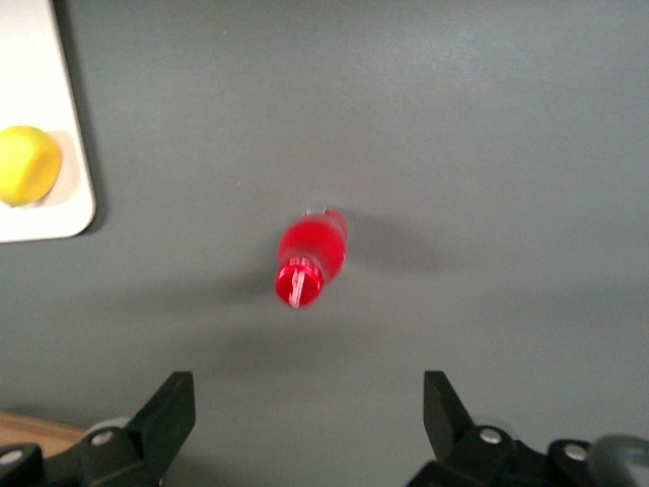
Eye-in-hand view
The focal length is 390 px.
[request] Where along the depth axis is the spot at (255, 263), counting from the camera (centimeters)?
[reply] 39.9 centimeters
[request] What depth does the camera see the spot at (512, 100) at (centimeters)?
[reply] 35.8 centimeters
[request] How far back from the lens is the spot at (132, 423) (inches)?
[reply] 4.3 inches
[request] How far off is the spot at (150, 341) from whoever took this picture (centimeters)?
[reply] 42.0 centimeters
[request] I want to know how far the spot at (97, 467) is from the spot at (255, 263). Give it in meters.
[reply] 0.316 meters
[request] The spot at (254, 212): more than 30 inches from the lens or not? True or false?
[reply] False
